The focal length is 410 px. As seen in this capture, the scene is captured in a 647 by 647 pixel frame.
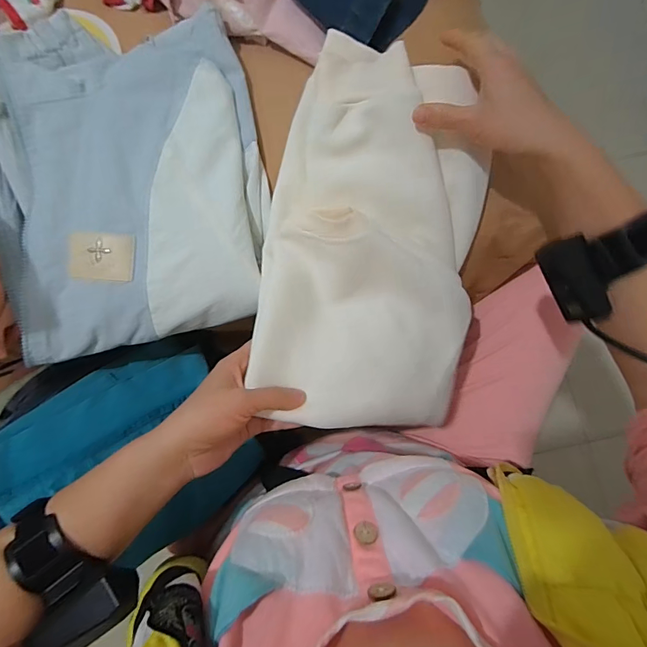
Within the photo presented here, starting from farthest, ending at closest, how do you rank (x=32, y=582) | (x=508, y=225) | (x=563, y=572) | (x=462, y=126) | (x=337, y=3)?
(x=508, y=225) > (x=337, y=3) > (x=462, y=126) > (x=32, y=582) > (x=563, y=572)

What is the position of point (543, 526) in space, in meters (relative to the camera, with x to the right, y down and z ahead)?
(0.130, 0.120, 0.239)

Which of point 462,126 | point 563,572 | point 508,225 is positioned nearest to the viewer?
point 563,572

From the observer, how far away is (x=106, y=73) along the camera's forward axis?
40.5 cm

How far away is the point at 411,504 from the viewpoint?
0.894 ft

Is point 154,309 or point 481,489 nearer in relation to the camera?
point 481,489

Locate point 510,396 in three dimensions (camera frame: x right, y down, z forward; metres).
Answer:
(0.232, 0.090, 0.501)

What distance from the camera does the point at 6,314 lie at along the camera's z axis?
0.401 m

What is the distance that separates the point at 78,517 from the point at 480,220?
1.426 ft

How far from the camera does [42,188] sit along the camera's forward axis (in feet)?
1.296

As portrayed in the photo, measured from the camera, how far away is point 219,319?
1.341 feet

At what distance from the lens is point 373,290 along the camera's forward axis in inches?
15.26

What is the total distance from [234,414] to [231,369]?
4.5cm

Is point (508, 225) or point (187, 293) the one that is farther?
point (508, 225)

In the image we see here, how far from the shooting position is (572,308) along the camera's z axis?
0.328 m

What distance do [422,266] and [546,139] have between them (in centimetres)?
14.1

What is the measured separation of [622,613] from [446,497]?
10.1 centimetres

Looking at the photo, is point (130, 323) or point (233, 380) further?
point (130, 323)

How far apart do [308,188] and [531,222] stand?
0.809 feet

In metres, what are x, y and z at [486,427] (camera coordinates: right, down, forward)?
(0.203, 0.129, 0.505)

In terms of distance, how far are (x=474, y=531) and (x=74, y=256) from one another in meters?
0.407

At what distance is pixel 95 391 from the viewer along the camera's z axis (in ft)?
1.444

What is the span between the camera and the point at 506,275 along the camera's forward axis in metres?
0.478
